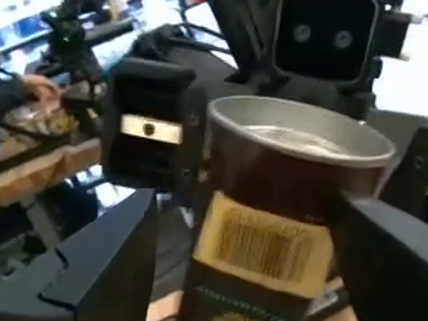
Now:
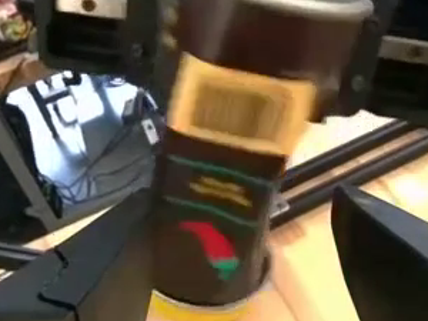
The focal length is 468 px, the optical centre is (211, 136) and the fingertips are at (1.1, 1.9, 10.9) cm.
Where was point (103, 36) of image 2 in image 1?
[159, 156]
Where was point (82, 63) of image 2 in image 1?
[138, 179]
